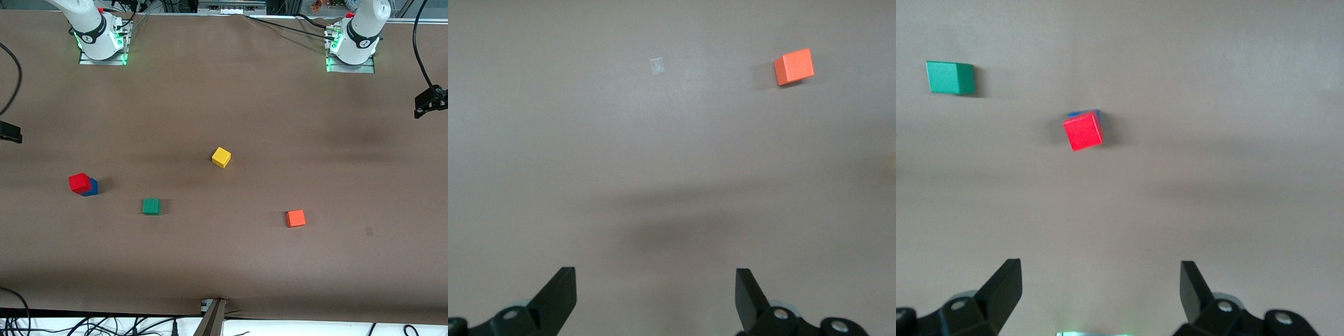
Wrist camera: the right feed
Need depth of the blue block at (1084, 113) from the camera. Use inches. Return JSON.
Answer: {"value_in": 18.1}
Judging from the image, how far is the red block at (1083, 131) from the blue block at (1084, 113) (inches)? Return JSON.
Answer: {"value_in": 2.0}
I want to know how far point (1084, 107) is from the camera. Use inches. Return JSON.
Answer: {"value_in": 19.8}
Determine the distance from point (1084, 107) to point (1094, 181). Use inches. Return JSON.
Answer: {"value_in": 5.8}
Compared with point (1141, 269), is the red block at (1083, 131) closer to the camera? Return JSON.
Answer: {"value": true}
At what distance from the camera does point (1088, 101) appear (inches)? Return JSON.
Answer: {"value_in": 19.7}
